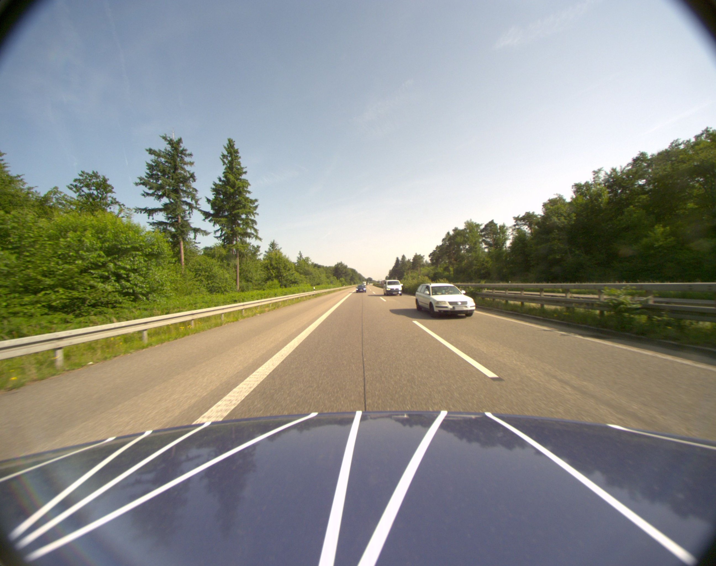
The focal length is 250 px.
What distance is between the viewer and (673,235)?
27.5 meters

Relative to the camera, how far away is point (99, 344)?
19.0 ft

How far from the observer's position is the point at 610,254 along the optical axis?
36.9m

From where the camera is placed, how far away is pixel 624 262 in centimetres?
3017

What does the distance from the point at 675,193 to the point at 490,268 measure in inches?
1379

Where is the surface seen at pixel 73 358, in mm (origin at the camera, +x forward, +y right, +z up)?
(5826, -6635, -1676)

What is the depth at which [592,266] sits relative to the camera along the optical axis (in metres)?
36.6

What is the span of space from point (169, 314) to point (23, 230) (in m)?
4.62

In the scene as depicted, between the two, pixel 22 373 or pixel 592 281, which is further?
pixel 592 281

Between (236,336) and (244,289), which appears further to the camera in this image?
(244,289)

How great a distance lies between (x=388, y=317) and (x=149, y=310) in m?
9.79

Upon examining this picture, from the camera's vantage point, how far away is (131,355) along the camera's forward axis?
6.35 m

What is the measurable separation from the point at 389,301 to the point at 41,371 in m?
19.8

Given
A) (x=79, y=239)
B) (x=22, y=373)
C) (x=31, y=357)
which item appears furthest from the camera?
(x=79, y=239)

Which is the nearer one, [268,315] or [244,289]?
[268,315]

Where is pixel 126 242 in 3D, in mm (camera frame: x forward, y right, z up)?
(9597, -8883, 1651)

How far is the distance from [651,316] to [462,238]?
74777mm

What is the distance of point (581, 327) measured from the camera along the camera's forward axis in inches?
299

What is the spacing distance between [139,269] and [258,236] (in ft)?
141

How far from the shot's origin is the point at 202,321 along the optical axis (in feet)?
33.5

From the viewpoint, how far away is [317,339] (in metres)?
7.75

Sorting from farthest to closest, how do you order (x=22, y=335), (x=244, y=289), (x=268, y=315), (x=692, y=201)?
(x=244, y=289) → (x=692, y=201) → (x=268, y=315) → (x=22, y=335)

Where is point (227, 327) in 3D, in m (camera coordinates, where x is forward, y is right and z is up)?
(10.76, -5.65, -1.76)
